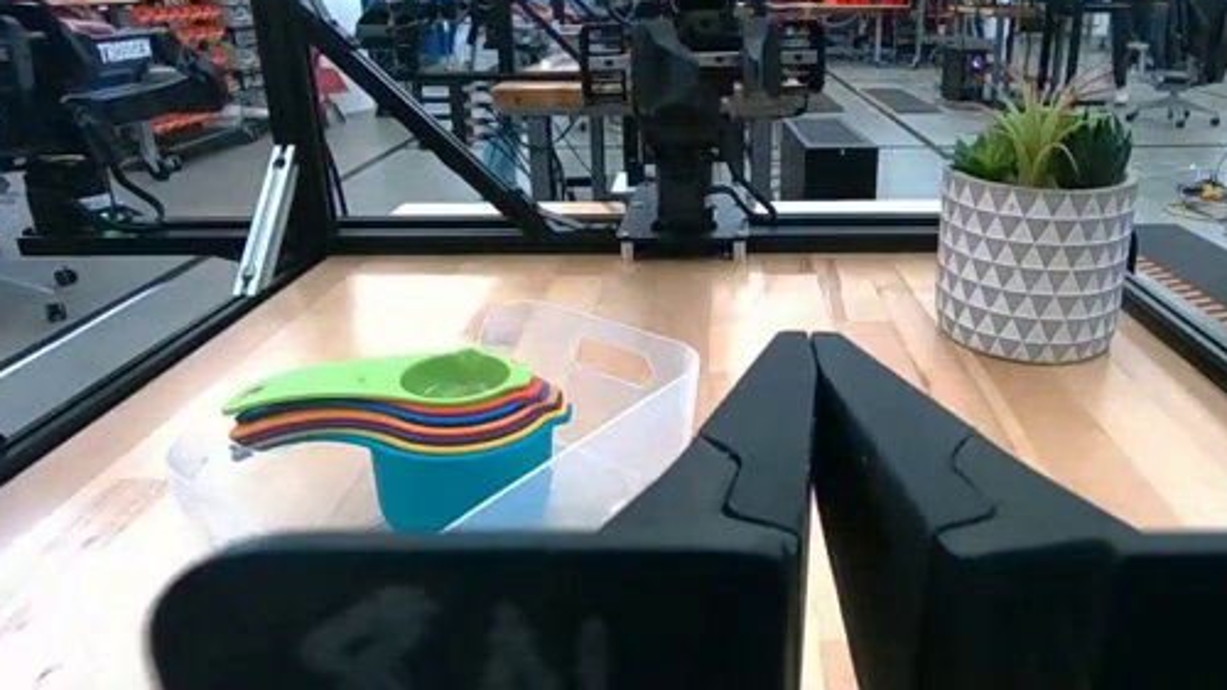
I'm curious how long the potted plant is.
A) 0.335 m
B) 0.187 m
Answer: B)
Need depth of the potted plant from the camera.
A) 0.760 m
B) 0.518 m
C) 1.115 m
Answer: B)
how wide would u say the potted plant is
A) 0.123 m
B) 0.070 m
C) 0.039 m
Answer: A)
